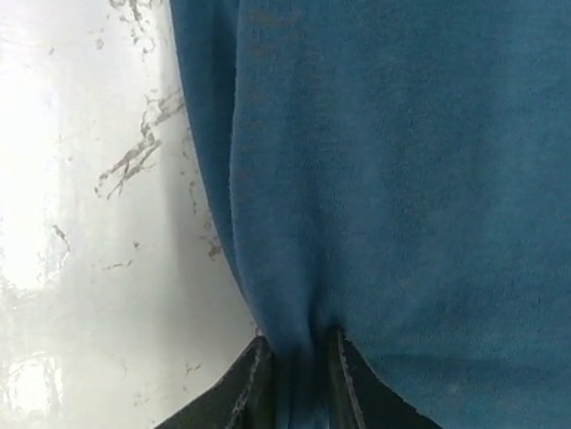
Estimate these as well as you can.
Would a 8 centimeters advance of the TCP along its approach vector fall short of the blue t-shirt seen at <490, 141>? Answer: No
is the blue t-shirt seen at <490, 141> more right than the gripper fingers Answer: Yes
